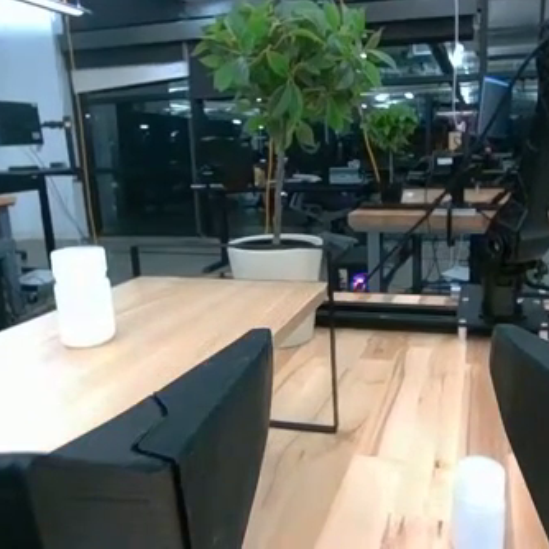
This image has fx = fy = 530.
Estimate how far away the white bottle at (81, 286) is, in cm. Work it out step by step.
Physical size ~ 6.2 cm
Opposite edges: (77, 247), (89, 345)
Apparent size = sqrt((89 - 77)**2 + (345 - 247)**2) = 99 px
Depth = focal length * physical size / apparent size = 530 * 6.2 / 99 = 33.2 cm
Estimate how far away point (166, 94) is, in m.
4.407
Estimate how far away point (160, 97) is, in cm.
442.5
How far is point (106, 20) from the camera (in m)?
4.407
